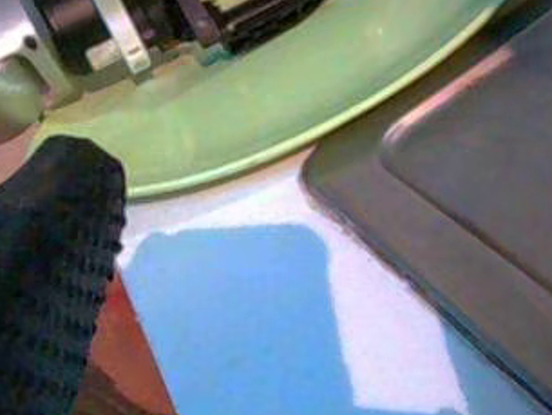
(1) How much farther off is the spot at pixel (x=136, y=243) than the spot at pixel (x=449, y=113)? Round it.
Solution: 0.04 m
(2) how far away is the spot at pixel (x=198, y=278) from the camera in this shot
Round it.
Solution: 0.24 m
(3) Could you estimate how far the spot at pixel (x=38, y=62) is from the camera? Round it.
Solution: 0.30 m
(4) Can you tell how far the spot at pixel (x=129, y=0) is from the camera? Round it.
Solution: 0.30 m
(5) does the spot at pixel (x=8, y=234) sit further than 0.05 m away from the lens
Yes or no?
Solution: yes
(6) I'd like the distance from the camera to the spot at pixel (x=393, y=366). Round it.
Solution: 0.18 m
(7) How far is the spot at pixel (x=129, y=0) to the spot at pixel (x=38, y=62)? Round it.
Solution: 0.04 m
